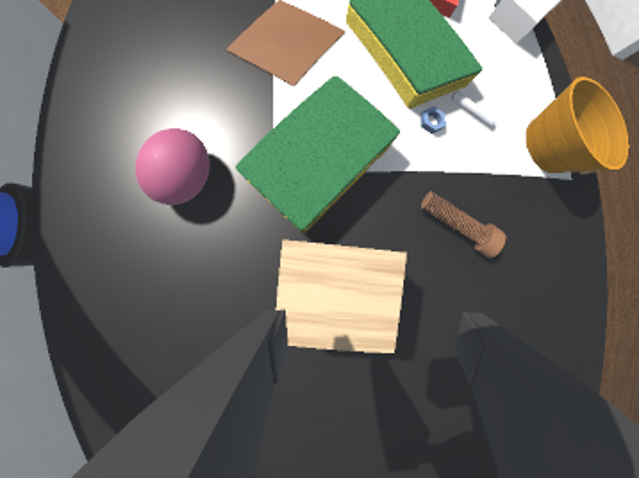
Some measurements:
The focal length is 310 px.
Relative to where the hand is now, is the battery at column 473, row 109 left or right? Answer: Right.
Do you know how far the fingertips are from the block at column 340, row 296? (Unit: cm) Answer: About 5.8 cm.
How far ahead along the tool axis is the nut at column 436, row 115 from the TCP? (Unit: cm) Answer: About 17.2 cm.
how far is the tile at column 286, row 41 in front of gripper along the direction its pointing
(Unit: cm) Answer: About 18.3 cm.
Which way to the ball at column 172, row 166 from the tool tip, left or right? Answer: Left.
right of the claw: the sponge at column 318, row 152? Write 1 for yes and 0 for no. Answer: 0
